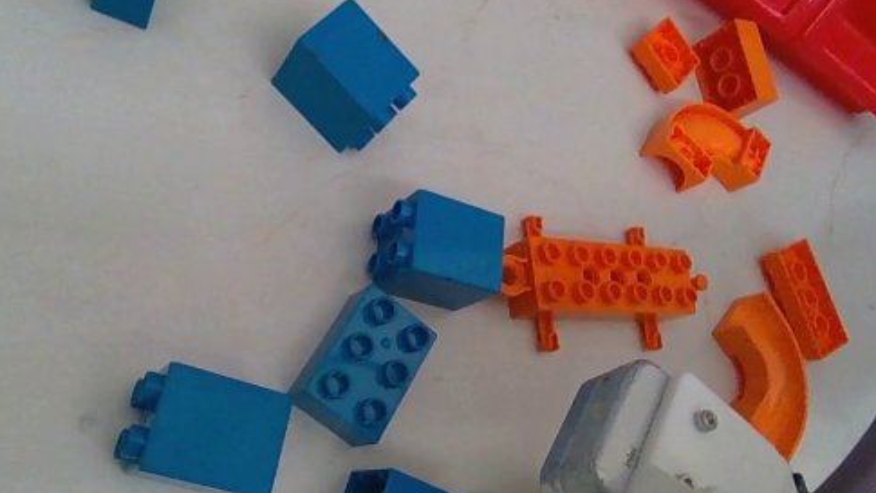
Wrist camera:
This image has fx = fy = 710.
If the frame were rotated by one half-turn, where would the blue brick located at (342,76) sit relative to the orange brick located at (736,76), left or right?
Right.

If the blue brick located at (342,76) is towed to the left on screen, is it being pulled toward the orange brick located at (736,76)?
No.

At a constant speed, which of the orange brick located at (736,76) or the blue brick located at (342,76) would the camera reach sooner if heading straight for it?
The blue brick.

